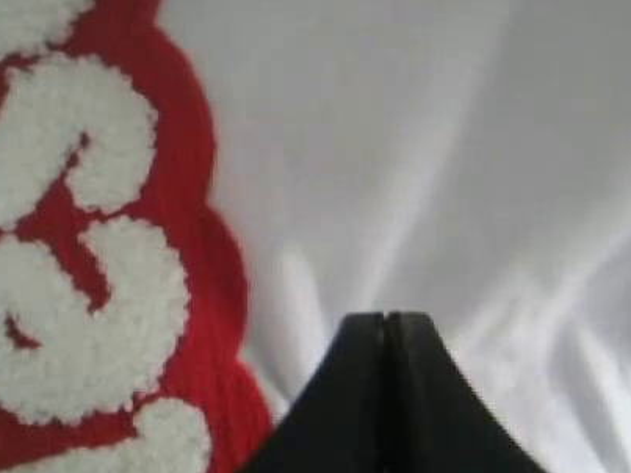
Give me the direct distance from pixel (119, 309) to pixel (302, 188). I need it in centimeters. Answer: It's about 4.0 centimeters.
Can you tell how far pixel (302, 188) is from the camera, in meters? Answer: Around 0.154 meters.
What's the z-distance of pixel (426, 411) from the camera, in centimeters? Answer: Around 8.8 centimeters.
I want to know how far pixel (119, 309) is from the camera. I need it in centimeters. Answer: I'd estimate 14.4 centimeters.
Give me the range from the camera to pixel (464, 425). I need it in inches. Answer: Somewhere near 3.3 inches.
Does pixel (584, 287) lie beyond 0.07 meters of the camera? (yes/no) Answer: yes
